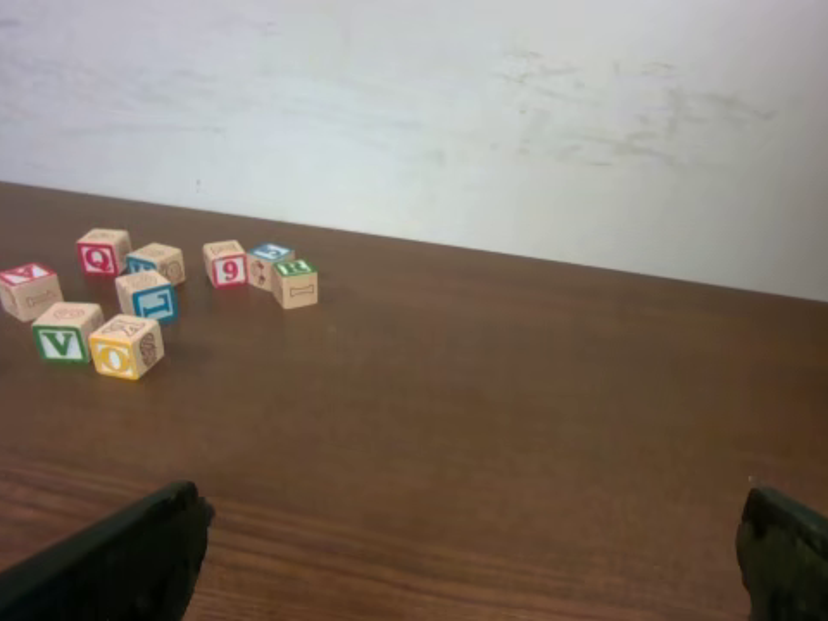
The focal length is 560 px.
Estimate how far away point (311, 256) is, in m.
0.573
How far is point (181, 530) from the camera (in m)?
0.087
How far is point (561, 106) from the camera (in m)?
0.554
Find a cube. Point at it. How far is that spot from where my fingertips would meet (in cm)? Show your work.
Where the fingertips would meet: pixel (468, 514), depth ≈ 9.5 cm
Cube: pixel (69, 319), depth ≈ 37.2 cm
Forward = object depth - fingertip depth = 37.2 - 9.5 = 27.7 cm
Right of the fingertips ≈ -26.8 cm
Down from the fingertips ≈ -2.7 cm
Distance = √(forward² + right² + down²) = √(27.7² + (-26.8)² + (-2.7)²) = 38.6 cm
